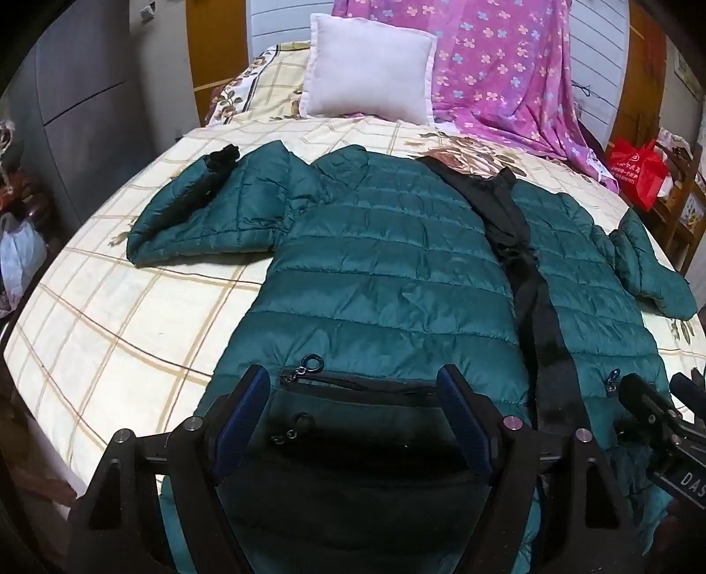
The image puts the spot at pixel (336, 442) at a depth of 13.5 centimeters.
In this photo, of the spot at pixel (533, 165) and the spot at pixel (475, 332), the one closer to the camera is the spot at pixel (475, 332).
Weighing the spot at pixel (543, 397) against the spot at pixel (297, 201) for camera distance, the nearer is the spot at pixel (543, 397).
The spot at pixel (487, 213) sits 29.1 centimeters from the camera.
